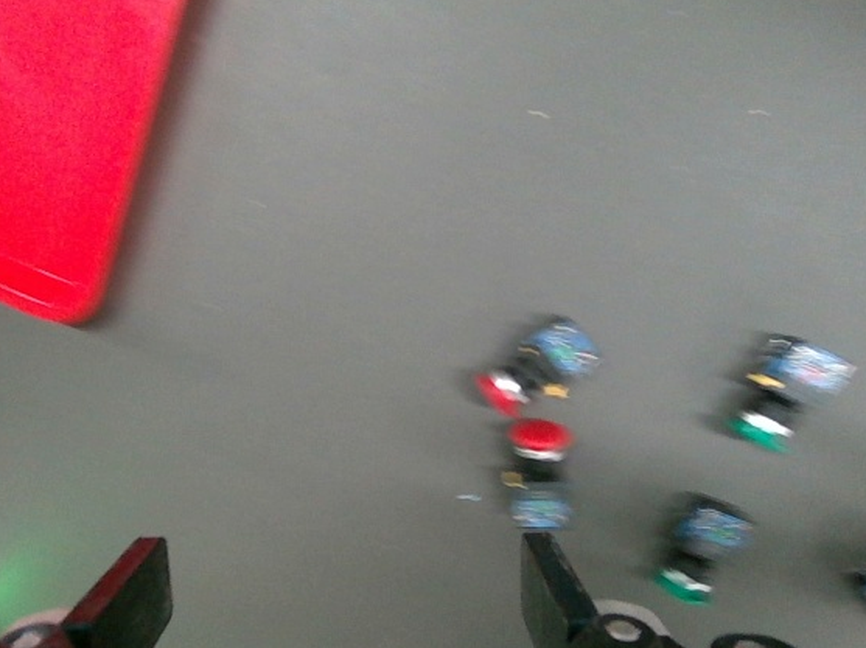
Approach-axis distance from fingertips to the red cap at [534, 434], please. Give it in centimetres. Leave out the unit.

27.4

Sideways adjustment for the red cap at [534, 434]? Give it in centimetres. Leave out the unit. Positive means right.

11.8

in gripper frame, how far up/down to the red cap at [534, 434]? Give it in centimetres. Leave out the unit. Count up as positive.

-2.6

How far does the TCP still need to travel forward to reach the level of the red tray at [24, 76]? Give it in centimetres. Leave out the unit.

28.9

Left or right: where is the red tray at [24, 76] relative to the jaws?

left

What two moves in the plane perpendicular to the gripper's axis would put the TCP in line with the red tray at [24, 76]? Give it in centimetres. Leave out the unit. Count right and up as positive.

(-25.2, 23.4)

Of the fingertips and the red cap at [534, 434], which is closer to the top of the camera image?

the red cap at [534, 434]

